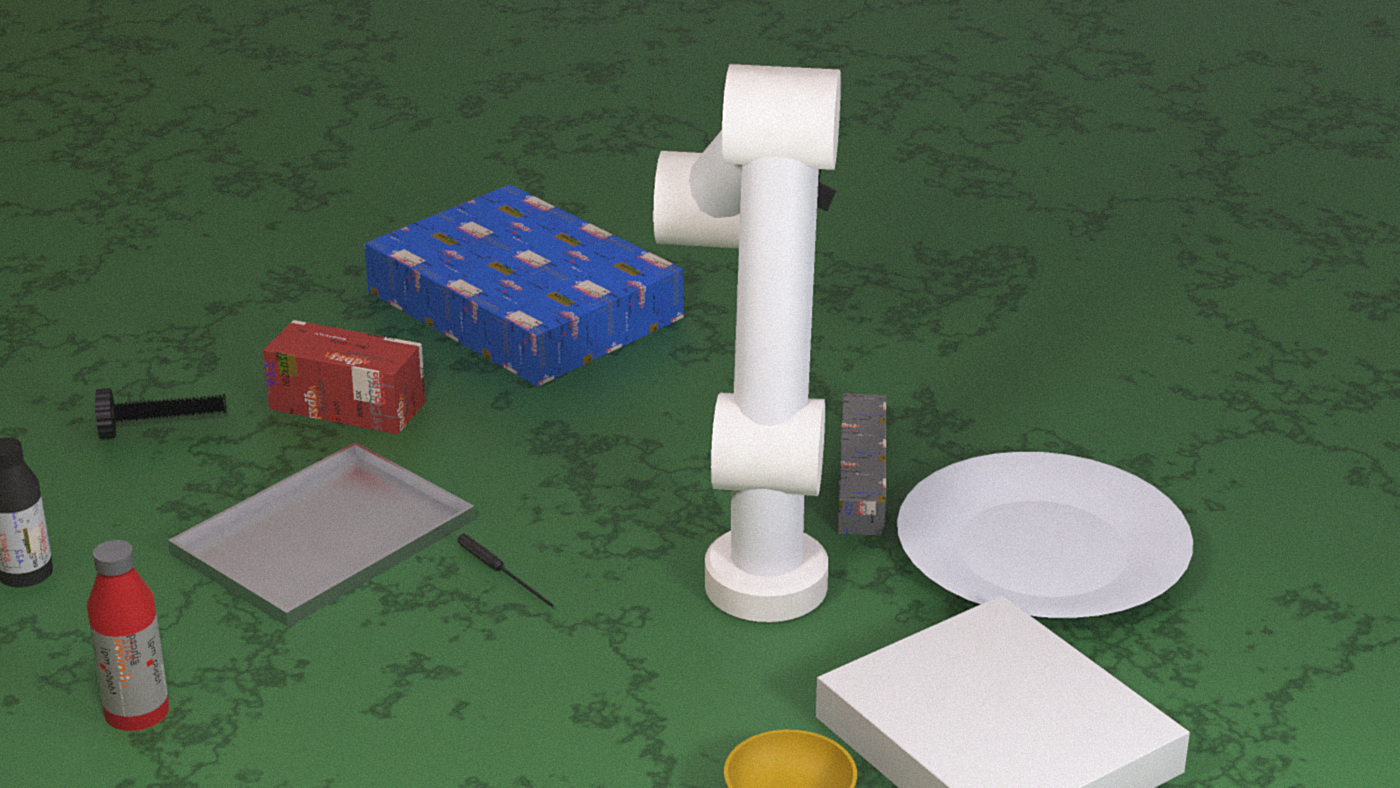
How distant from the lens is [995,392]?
238.1cm

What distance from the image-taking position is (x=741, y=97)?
1899 mm

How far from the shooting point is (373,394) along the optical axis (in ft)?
7.533

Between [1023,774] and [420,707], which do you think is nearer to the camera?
[1023,774]

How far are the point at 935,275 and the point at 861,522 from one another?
0.508 metres

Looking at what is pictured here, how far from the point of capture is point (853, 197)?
9.032 ft

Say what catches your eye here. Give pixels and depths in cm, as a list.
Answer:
- box (344, 376): 229.7 cm
- screwdriver (492, 561): 211.4 cm

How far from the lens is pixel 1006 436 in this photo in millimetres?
2311

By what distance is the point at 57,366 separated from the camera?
2422 millimetres

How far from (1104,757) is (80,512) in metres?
0.963

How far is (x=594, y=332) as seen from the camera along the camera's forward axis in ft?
7.934

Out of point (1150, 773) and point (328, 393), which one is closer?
point (1150, 773)

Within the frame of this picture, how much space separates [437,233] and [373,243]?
0.069 m

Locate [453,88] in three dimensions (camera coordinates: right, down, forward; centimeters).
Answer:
(-31.0, -38.4, 301.5)

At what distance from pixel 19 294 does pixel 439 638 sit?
2.584ft

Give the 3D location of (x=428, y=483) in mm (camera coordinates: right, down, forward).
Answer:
(-250, 83, 2211)

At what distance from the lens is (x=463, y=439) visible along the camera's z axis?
230.4cm

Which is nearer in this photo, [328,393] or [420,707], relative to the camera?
[420,707]
